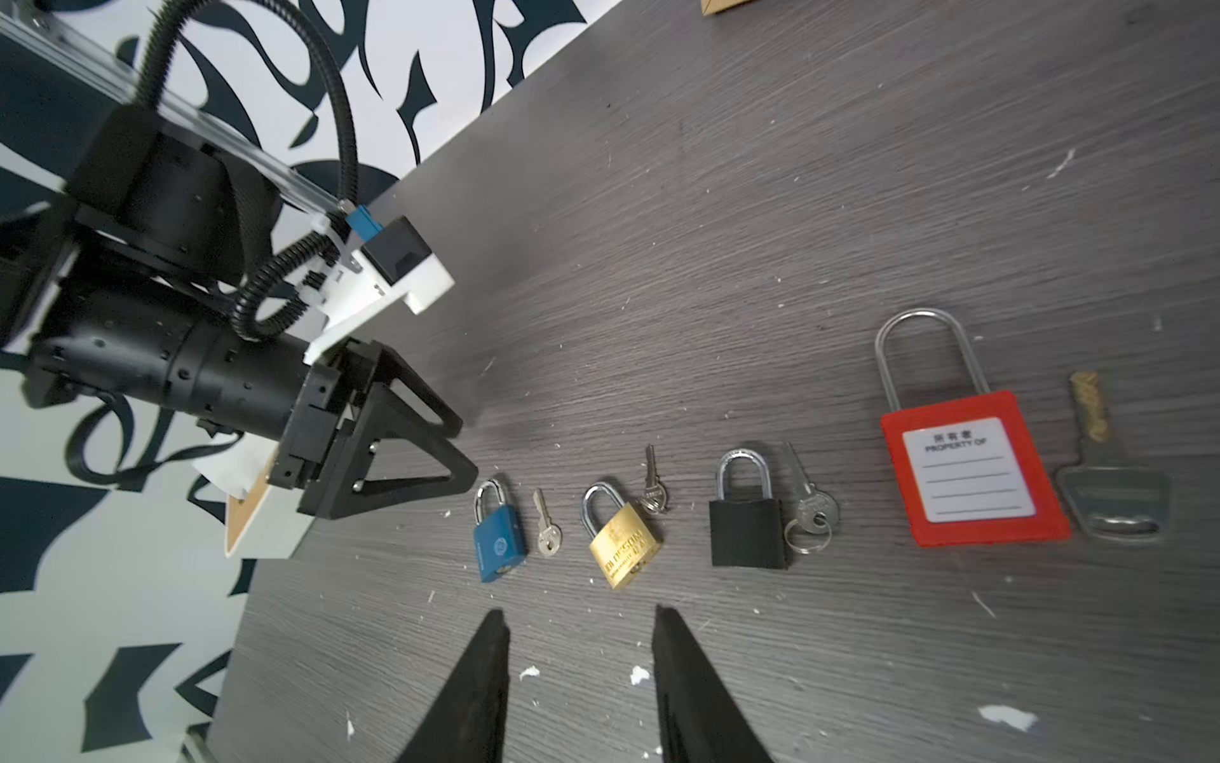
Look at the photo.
Question: Between the blue padlock located at (497, 531) and the shackle located at (934, 313), which would min() with key set to pixel x return, the shackle located at (934, 313) or the blue padlock located at (497, 531)?
Answer: the blue padlock

Question: Does the shackle located at (934, 313) fail to be farther from the lens than the blue padlock located at (497, 531)?
Answer: yes

Question: If the image were rotated by 180 degrees, would the blue padlock located at (497, 531) lie to the left or right of the thin metal key located at (815, 504)?
Answer: right

Question: To approach the brass padlock located at (624, 547) from the side facing the thin metal key located at (815, 504), do I come in from the left or right, in the camera view?
Answer: right

Question: Would the camera flash's light be stronger by the time it reached the blue padlock located at (497, 531) than at the shackle located at (934, 313)?
Answer: no

Question: To slide the shackle located at (934, 313) horizontally in the image until it touches the brass padlock located at (624, 547), which way does the shackle located at (934, 313) move, right or left?
Answer: left

